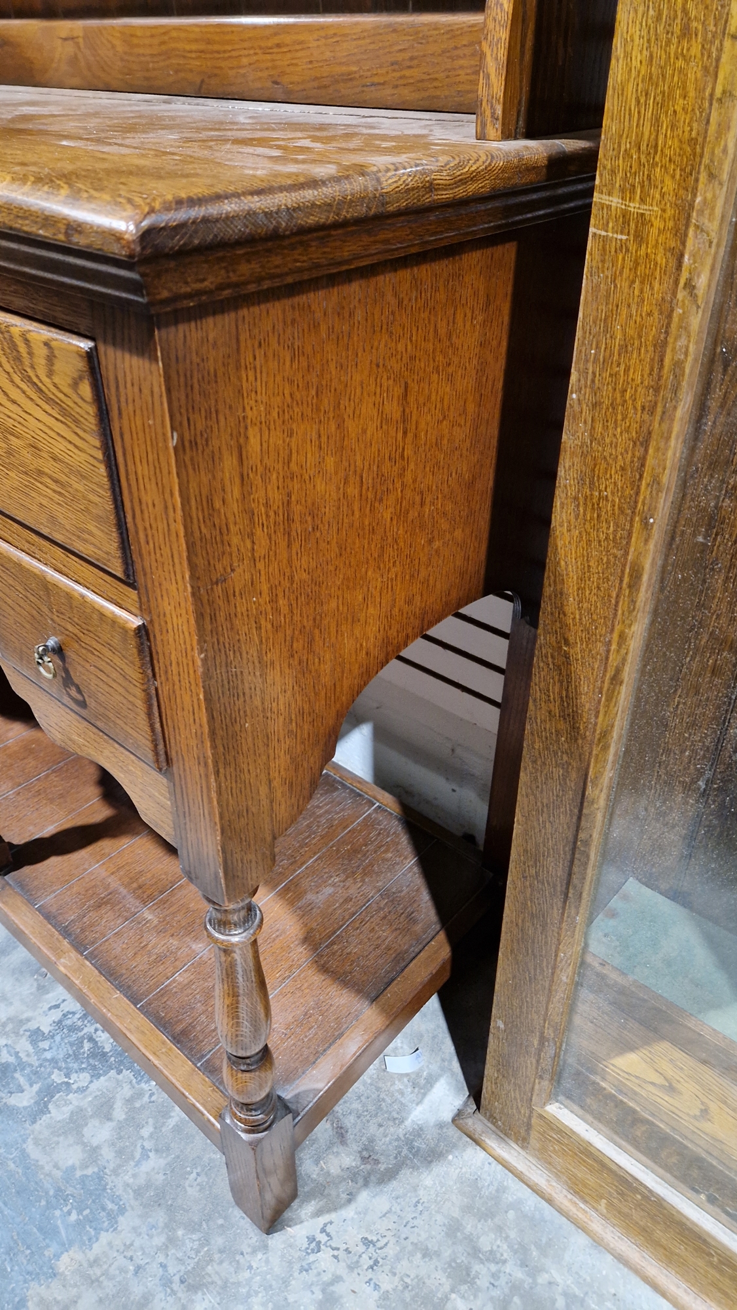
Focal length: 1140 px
Which of the oak panel seen at (298, 519) and the turned leg seen at (249, 1070) is the camera farther from?

The turned leg

What size is the oak panel seen at (298, 519) along its longest edge?

Roughly 42.2 cm

Grasp planning: width of the chamfered leg foot seen at (260, 1166)?

Roughly 6.0 cm

How far does the camera sit from the chamfered leg foot seen at (260, 1166)?

Roughly 101.1 cm

